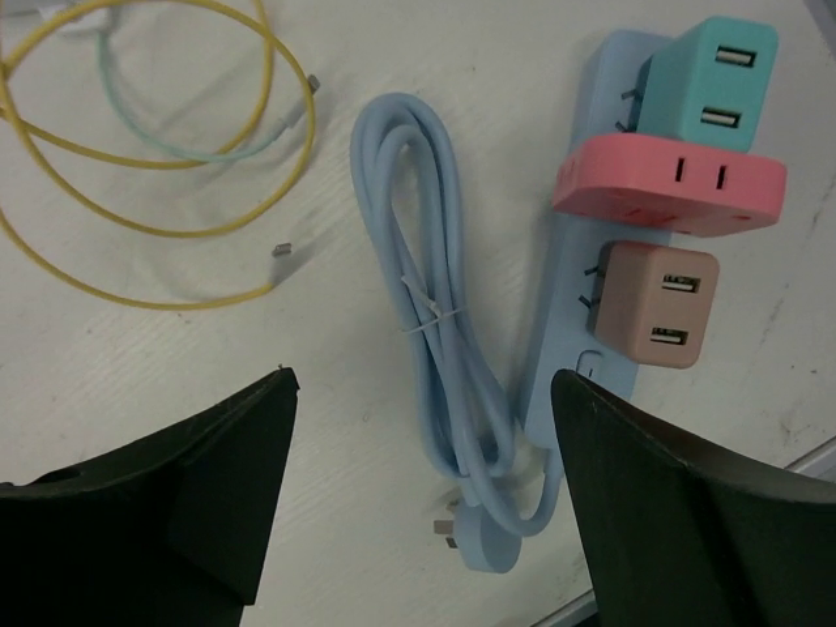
**which one closer to gripper, the pink plug at (622, 176) or the teal plug at (703, 94)?**
pink plug

**Relative to my fingertips, how far to the side is the beige plug at (657, 297), in centimetres? Use signs: + is right.**
8.0

**If the end effector travels 8.5 cm straight along where it's pointed, does it stop short of the beige plug at (657, 297)? Return a boolean.**
false

